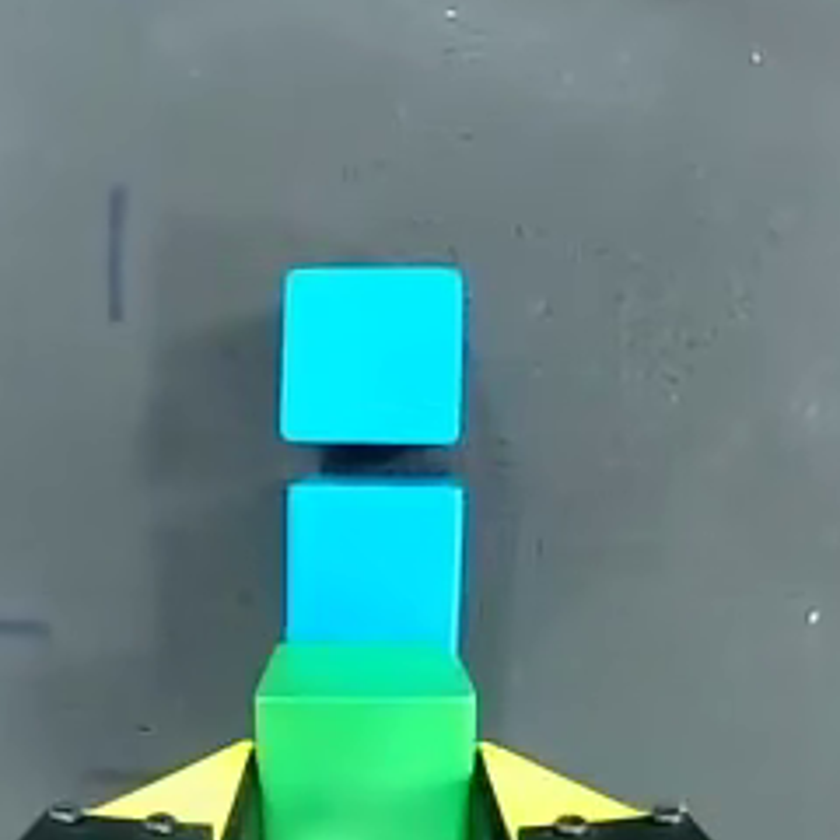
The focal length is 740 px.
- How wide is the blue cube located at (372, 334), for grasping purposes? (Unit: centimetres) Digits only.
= 2.9
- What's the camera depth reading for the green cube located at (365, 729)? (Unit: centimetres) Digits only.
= 9.5
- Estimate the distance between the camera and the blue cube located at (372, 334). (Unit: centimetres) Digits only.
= 12.1
